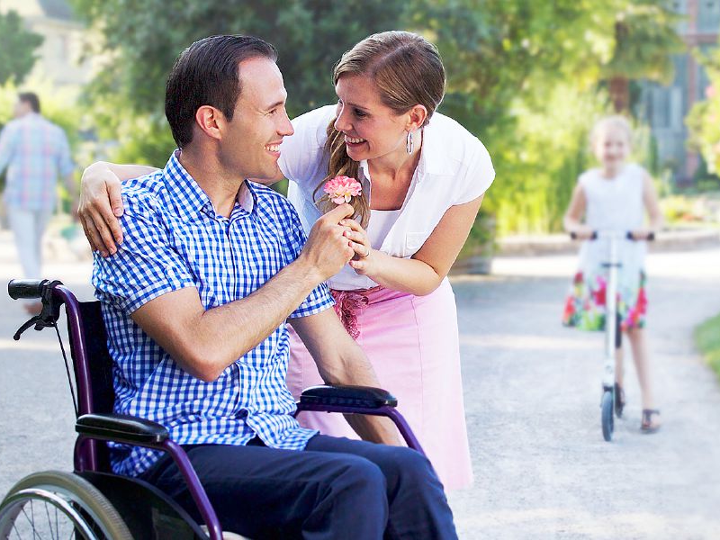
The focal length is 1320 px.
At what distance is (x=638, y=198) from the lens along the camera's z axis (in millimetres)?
6422

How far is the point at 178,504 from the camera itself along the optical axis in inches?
101

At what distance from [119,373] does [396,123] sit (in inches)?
35.9

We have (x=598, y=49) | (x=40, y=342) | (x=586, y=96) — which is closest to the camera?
(x=40, y=342)

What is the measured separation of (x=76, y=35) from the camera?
47.8ft

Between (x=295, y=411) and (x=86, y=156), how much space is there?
60.4 ft

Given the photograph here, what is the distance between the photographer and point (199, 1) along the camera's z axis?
10522 mm

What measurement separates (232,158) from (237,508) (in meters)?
0.77

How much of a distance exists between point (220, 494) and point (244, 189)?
0.73m

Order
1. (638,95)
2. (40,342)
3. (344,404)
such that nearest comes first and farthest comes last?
(344,404), (40,342), (638,95)

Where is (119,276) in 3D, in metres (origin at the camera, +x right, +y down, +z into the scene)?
(-0.48, 0.01, 2.66)

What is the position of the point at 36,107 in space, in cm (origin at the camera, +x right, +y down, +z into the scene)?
(-264, -132, 1078)

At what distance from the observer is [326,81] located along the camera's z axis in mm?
10586

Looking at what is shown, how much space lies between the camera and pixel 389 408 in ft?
9.55

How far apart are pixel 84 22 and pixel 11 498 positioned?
430 inches

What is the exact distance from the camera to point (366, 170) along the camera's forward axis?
336cm

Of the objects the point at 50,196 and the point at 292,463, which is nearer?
the point at 292,463

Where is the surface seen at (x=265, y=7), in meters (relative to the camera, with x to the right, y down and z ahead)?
(-0.77, -2.13, 10.70)

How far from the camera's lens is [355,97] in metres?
3.11

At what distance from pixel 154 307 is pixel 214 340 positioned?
0.14 meters

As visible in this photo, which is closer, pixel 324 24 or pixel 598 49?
pixel 324 24

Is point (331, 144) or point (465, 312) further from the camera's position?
point (465, 312)

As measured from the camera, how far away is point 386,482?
2.65 meters
